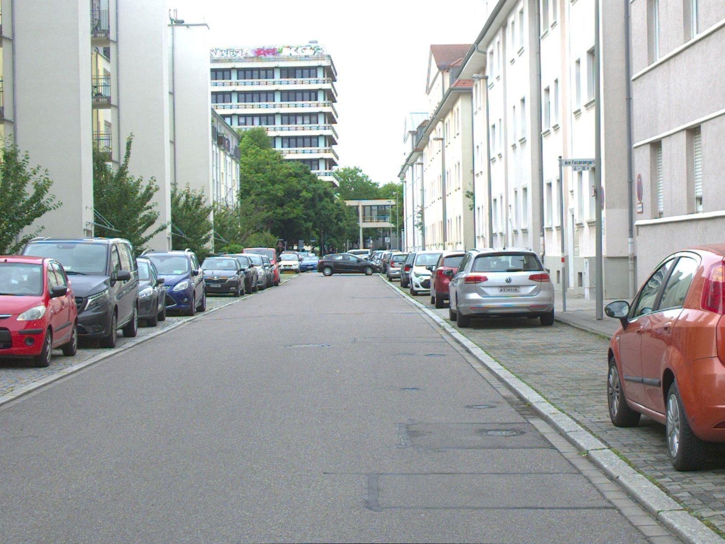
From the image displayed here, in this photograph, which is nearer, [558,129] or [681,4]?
[681,4]

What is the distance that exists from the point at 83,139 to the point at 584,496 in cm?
4429

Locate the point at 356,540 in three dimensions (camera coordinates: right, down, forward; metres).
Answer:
(-0.03, 1.42, 8.25)

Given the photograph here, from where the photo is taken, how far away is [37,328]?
2123 centimetres

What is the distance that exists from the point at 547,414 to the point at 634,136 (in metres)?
25.0

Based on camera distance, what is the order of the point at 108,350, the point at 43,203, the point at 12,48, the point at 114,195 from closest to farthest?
1. the point at 108,350
2. the point at 43,203
3. the point at 12,48
4. the point at 114,195

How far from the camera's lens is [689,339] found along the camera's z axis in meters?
10.1

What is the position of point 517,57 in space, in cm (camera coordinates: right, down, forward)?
(601, -823, 6002)

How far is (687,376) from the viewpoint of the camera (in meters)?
10.1

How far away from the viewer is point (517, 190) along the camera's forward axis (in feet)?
199

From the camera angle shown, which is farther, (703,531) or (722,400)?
(722,400)

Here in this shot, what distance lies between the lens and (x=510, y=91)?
206 ft

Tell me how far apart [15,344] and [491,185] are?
57.0 m

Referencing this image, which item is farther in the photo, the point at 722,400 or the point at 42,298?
the point at 42,298

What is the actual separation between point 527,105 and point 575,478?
45922 mm

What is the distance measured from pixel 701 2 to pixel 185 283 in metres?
15.9

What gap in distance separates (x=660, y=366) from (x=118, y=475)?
12.7 feet

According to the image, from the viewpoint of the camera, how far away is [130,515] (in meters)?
9.07

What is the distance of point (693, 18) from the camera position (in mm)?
27854

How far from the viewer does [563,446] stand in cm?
1212

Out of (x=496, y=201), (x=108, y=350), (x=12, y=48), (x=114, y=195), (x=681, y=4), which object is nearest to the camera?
(x=108, y=350)

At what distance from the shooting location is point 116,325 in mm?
25589

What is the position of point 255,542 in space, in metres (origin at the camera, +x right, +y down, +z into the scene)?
(-0.56, 1.42, 8.23)
